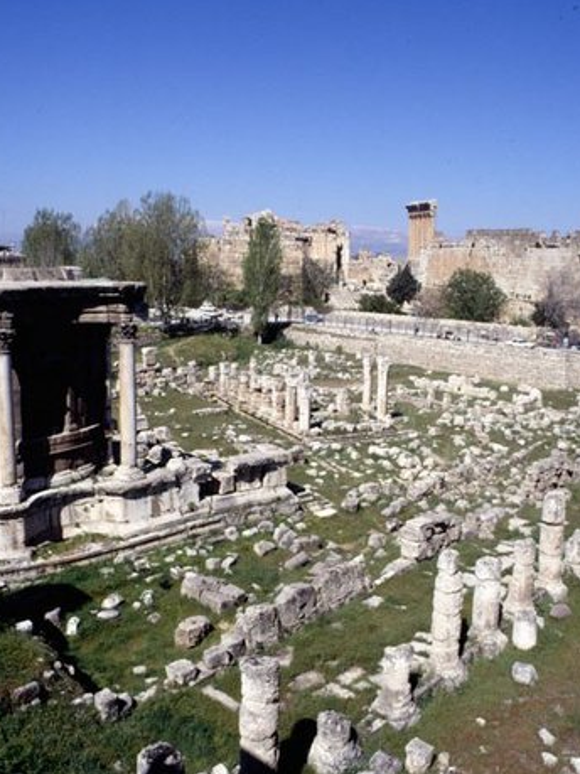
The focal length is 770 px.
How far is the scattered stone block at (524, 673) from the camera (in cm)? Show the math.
Endpoints: (511, 673), (537, 673)
Physical size ~ 32.3 cm
Size in the image = 537 - 511 = 26 px
Depth = focal length * physical size / size in the image = 770 * 32.3 / 26 = 956.6 cm
